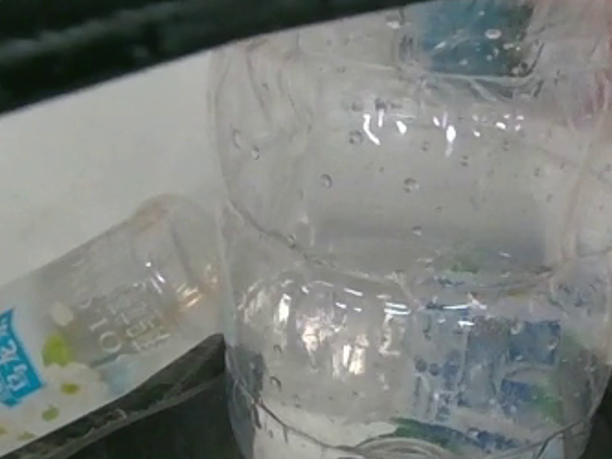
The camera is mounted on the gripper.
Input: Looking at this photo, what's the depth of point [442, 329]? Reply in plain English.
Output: Seen from the camera, point [442, 329] lies at a depth of 9.5cm.
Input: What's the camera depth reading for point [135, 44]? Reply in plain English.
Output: The range from the camera to point [135, 44] is 4.5cm.
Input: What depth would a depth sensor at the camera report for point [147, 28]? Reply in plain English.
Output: Relative to the camera, point [147, 28] sits at a depth of 4.5cm.
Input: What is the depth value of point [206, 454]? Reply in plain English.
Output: In camera coordinates, point [206, 454] has a depth of 10.9cm.
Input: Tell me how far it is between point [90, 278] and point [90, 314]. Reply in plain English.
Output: The 3D distance between point [90, 278] and point [90, 314] comes to 1.3cm.
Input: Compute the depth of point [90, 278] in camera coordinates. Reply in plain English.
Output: In this image, the depth of point [90, 278] is roughly 29.8cm.
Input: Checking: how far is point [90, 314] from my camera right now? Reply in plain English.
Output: Point [90, 314] sits 29.6cm from the camera.
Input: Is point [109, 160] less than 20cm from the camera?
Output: No.
